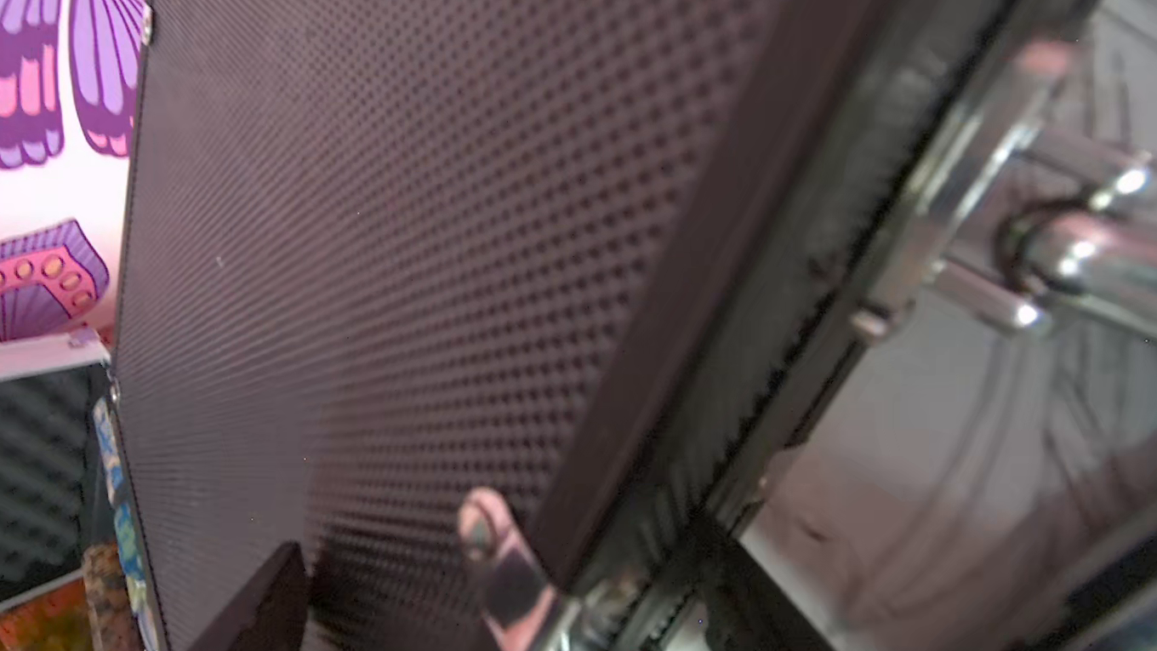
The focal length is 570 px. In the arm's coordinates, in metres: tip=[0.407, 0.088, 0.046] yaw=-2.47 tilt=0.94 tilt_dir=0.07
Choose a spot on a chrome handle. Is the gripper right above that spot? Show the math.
Chrome handle: at (1153, 604)
Where the gripper would land: (509, 575)
Offset right in the image ≈ 0.071 m
Offset up in the image ≈ 0.012 m (measured parallel to the ground, though from here the point appears below the landing spot)
Image right, in the arm's axes = (cos(yaw), sin(yaw)) = (cos(-2.47), sin(-2.47)) = (-0.783, -0.622)
Image up, in the arm's axes = (-sin(yaw), cos(yaw)) = (0.622, -0.783)
Move = offset right × image right + offset up × image up = 0.071 × (-0.783, -0.622) + 0.012 × (0.622, -0.783) = (-0.048, -0.054) m
Goal = tip + move = (0.407, 0.088) + (-0.048, -0.054) = (0.359, 0.034) m
Length of the move = √((-0.048)² + (-0.054)²) = 0.072 m
Lined up (within 0.02 m)? 0.072 ≥ 0.02, so no
